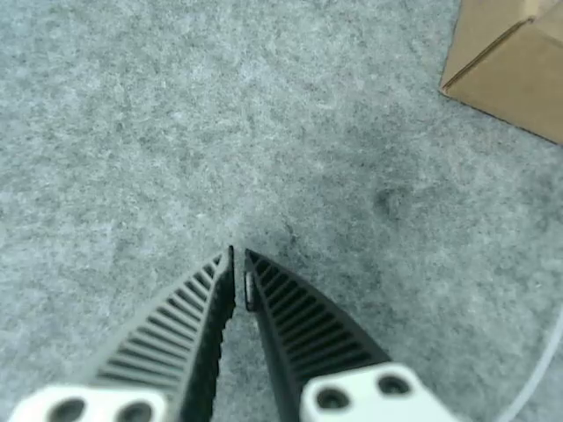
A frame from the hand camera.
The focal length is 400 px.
- front-most of pixel (354, 43), pixel (118, 258): Pixel (118, 258)
- range delta pixel (339, 39) minus pixel (183, 257): 3 cm
- direct distance pixel (457, 391)–pixel (32, 84): 21 cm
- distance from camera to pixel (29, 185): 15 cm
